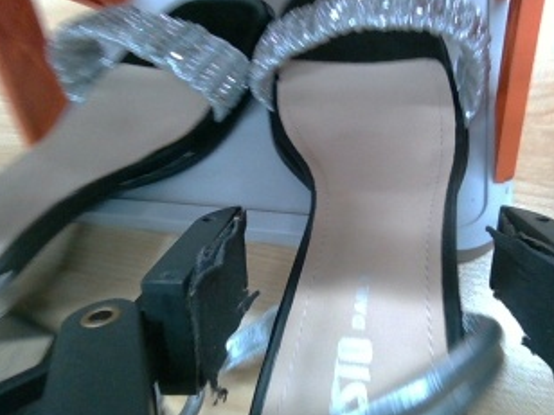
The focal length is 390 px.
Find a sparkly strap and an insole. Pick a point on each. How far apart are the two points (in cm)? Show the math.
Sparkly strap: at (166, 40), depth ~ 16.8 cm
Insole: at (366, 114), depth ~ 16.2 cm
Difference in the image plane ~ 9.2 cm
Depth difference = 16.8 - 16.2 = 0.6 cm
Straight-line distance = sqrt(difference in the image plane**2 + depth difference**2) = sqrt(9.2**2 + 0.6**2) = 9.2 cm
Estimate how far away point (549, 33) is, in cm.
19.3
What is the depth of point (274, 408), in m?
0.10
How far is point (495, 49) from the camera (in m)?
0.18
